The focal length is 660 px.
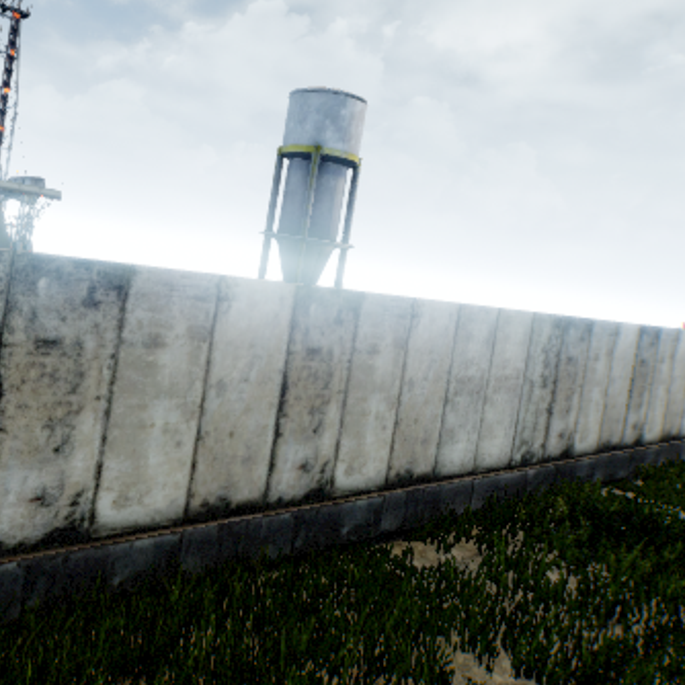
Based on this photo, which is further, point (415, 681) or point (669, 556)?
point (669, 556)

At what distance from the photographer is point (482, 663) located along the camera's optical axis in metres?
8.20

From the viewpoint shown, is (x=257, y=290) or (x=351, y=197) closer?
(x=257, y=290)

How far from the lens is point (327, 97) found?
32.0 metres

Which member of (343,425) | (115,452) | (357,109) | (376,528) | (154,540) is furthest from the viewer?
(357,109)

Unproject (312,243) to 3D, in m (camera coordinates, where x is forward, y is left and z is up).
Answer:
(32.85, 1.63, 5.10)

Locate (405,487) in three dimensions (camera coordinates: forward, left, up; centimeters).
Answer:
(1096, -88, -219)

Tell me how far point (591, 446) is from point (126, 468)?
1163cm

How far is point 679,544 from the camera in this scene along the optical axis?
1275cm

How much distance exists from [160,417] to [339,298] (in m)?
2.99

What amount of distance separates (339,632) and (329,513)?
223 centimetres

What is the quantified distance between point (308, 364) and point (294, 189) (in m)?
26.0

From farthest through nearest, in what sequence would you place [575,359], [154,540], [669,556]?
[575,359]
[669,556]
[154,540]

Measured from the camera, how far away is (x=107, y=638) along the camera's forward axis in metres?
6.65

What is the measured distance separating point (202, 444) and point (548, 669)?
14.4 ft

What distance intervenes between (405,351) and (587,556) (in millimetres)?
4364

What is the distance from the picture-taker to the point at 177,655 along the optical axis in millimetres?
6690

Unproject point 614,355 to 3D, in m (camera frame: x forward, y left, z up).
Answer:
(15.87, -5.85, -0.16)

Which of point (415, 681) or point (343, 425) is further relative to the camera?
point (343, 425)

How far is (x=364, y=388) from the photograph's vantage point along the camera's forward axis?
9758 millimetres

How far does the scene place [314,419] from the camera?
9123mm

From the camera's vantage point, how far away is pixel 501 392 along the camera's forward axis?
12.6 m

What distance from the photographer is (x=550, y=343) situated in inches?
536
